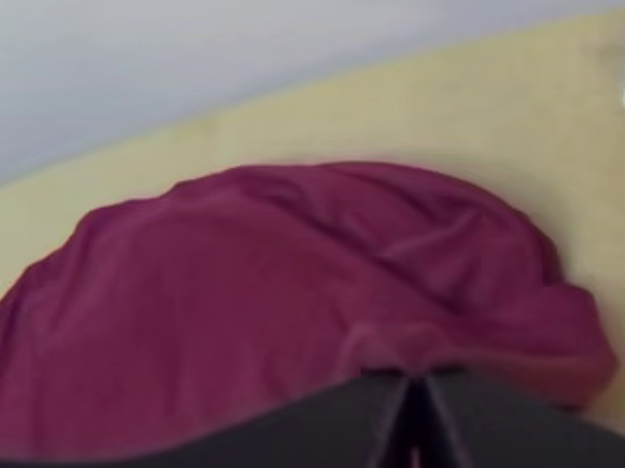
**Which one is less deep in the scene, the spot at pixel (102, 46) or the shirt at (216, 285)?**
the shirt at (216, 285)

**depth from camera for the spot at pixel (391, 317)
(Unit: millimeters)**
roughly 320 mm

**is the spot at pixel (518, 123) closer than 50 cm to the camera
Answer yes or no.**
yes

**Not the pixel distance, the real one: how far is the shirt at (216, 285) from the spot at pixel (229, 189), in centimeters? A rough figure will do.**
roughly 6 cm

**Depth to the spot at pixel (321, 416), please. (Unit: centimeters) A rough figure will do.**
roughly 7 cm

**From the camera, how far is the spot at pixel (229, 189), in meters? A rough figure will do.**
roughly 0.41 m

